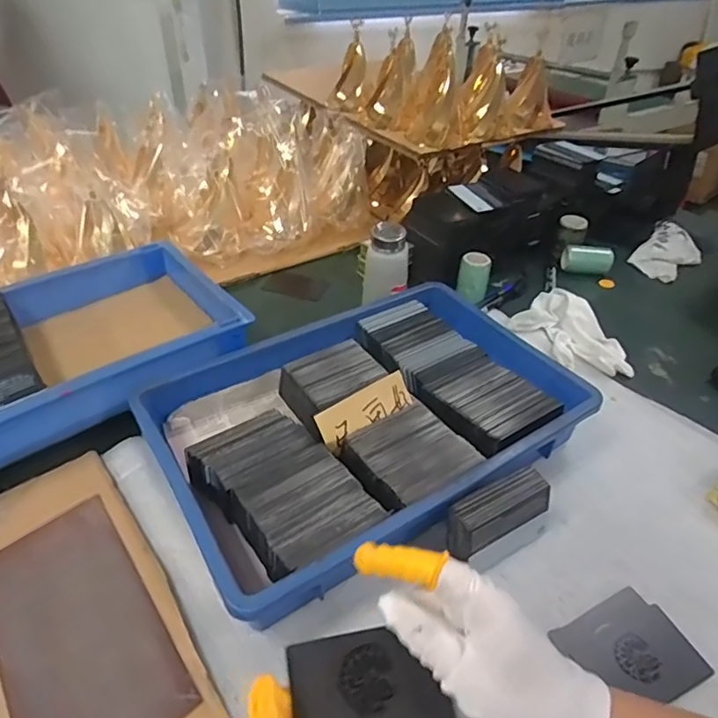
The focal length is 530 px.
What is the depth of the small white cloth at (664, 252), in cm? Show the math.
Edges: (686, 230), (647, 276)
Physical size ≈ 9.5 cm
Apparent size = sqrt((686 - 647)^2 + (276 - 230)^2) = 60 px
Depth = focal length * physical size / apparent size = 530 * 9.5 / 60 = 83.9 cm
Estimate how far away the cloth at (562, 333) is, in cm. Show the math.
Edges: (531, 304), (634, 371)
Physical size ≈ 15.1 cm
Apparent size = sqrt((634 - 531)^2 + (371 - 304)^2) = 123 px
Depth = focal length * physical size / apparent size = 530 * 15.1 / 123 = 65.1 cm
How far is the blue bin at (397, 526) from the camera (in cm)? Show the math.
Edges: (209, 571), (596, 387)
Physical size ≈ 40.6 cm
Apparent size = sqrt((596 - 209)^2 + (571 - 387)^2) = 429 px
Depth = focal length * physical size / apparent size = 530 * 40.6 / 429 = 50.2 cm
